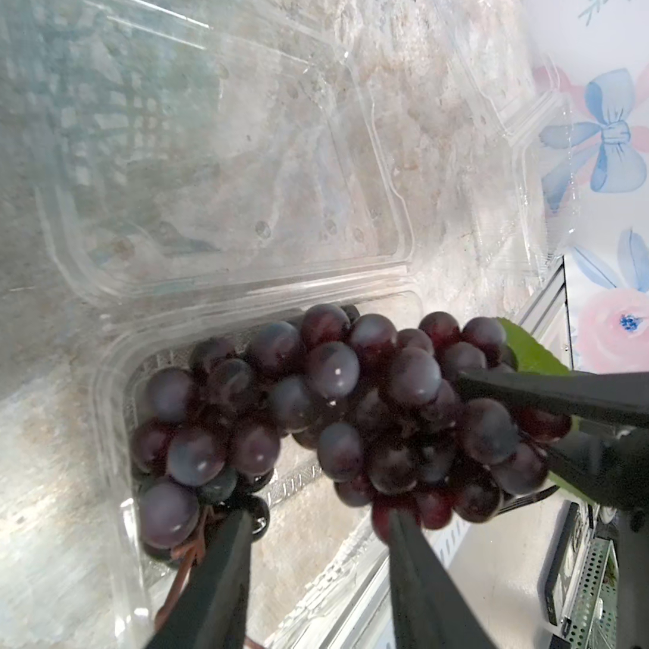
the container seen at [221, 203] position wrt fingertips: Left 0.05 meters, up 0.04 meters, forward 0.13 meters
